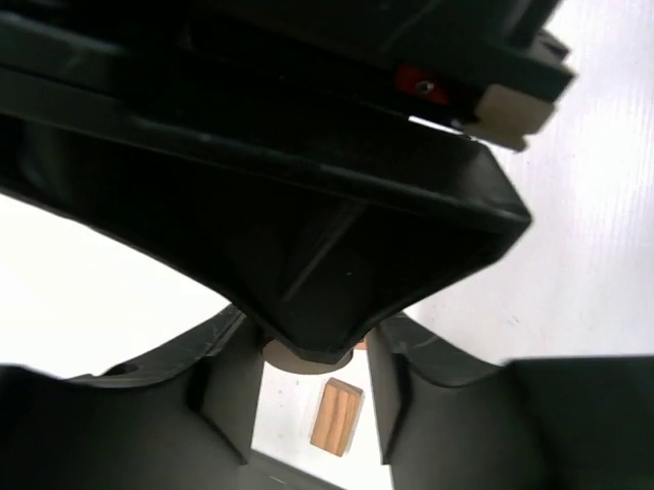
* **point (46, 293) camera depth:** 42.9cm
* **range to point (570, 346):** 28.1cm
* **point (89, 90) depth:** 3.8cm
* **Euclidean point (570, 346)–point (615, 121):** 15.4cm
